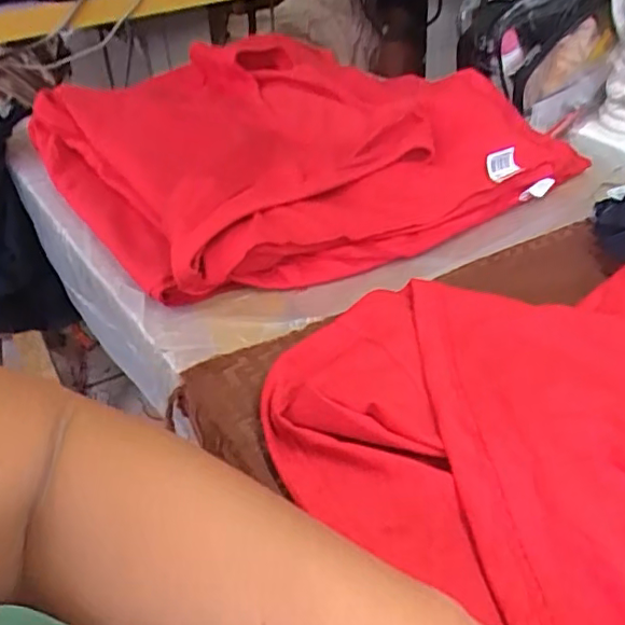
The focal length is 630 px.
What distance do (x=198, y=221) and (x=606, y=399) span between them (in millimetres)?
329

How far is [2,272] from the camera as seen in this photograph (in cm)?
76.1

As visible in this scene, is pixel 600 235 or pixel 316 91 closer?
pixel 600 235

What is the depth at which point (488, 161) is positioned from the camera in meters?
0.548

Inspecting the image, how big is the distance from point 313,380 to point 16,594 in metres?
0.191

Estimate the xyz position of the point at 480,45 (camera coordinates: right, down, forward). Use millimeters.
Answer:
(172, -274, 646)

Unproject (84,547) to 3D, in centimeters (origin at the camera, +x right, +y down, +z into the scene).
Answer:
(-8.7, 9.0, 24.0)

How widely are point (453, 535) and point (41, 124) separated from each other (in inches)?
24.38

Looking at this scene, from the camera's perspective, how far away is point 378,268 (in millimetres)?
517

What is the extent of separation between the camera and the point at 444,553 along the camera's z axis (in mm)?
317

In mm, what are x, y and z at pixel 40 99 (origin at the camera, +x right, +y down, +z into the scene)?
(-299, -234, 690)

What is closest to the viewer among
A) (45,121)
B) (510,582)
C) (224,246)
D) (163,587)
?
(163,587)

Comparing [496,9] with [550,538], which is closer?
[550,538]

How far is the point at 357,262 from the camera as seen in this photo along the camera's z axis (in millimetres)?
512

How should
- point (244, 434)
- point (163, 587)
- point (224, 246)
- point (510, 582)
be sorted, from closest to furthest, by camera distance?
point (163, 587), point (510, 582), point (244, 434), point (224, 246)

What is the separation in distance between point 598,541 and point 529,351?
12.1 centimetres

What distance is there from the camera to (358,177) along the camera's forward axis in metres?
0.550

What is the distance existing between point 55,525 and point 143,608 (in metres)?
0.047

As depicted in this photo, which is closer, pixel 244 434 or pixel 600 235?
pixel 244 434

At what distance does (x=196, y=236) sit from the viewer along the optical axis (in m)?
0.528

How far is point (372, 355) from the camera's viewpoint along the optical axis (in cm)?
40.8

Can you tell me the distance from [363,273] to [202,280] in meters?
0.132

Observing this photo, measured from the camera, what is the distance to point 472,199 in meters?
0.542
